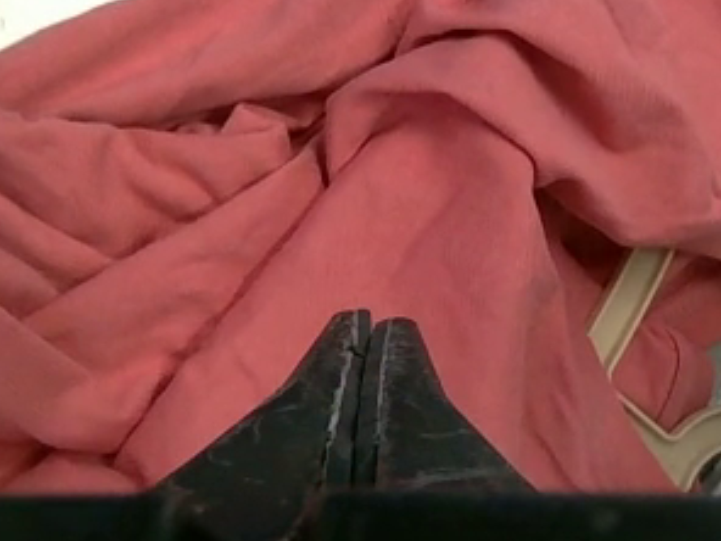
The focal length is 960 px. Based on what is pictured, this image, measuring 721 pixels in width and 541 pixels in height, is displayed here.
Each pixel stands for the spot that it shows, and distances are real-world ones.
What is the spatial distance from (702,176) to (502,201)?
0.082 meters

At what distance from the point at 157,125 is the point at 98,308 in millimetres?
64

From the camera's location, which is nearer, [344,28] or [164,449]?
[164,449]

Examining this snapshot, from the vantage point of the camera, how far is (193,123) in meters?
0.300

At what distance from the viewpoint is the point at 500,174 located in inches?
11.19

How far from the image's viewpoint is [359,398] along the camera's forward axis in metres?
0.108

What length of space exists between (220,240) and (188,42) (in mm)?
69

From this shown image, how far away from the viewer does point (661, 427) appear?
34.2 cm

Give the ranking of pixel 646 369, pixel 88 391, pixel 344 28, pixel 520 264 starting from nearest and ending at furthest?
pixel 88 391, pixel 520 264, pixel 344 28, pixel 646 369

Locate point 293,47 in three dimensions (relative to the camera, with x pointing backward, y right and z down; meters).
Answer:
(-0.299, -0.021, -0.070)

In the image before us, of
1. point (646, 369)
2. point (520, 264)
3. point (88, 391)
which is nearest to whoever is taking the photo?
point (88, 391)

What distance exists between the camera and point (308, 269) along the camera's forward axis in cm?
27.7

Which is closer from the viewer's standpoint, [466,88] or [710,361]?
[466,88]

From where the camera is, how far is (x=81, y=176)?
27.4cm

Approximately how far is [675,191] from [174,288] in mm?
167

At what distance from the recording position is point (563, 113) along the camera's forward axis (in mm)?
302

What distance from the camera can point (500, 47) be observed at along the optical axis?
0.291 metres

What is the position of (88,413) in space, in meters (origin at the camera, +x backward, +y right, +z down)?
(-0.254, -0.070, 0.037)

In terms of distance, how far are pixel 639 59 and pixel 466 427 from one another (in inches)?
9.82

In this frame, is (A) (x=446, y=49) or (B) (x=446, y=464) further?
(A) (x=446, y=49)

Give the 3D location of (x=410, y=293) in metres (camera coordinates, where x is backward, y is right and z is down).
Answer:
(-0.283, 0.015, 0.007)

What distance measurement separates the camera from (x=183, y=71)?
29.1 cm
